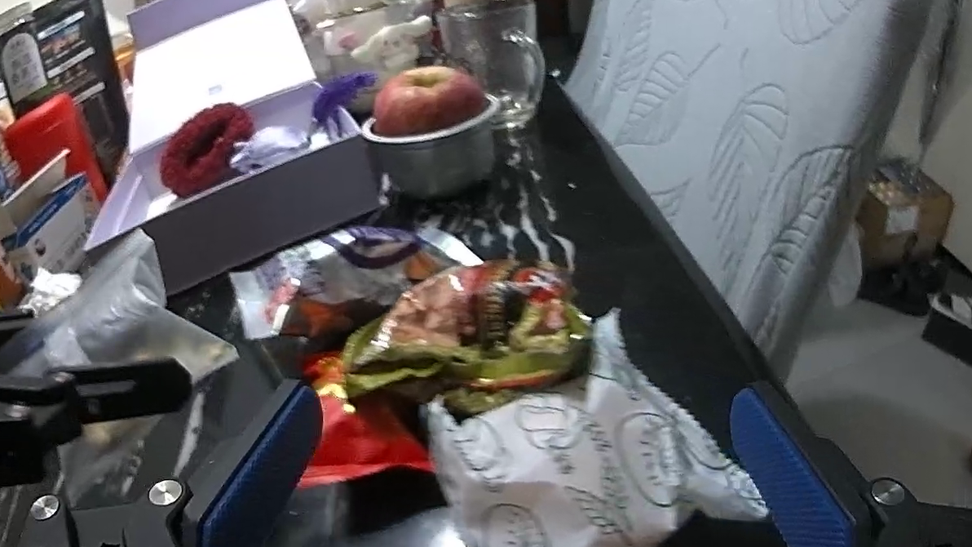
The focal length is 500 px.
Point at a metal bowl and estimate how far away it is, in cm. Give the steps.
Position in the image: (444, 162)
Endpoints: (377, 163), (493, 142)
Size in pixels = √((493 − 377)² + (163 − 142)²) = 118 px
Physical size ≈ 8.1 cm
Depth = focal length × physical size ÷ size in pixels = 500 × 8.1 ÷ 118 = 34.3 cm
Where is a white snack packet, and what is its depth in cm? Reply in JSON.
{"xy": [567, 483], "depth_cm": 11.5}
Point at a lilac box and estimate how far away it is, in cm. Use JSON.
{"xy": [222, 41], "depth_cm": 51.0}
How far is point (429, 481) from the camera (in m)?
0.173
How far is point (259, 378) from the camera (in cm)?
22.4
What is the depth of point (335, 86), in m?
0.404
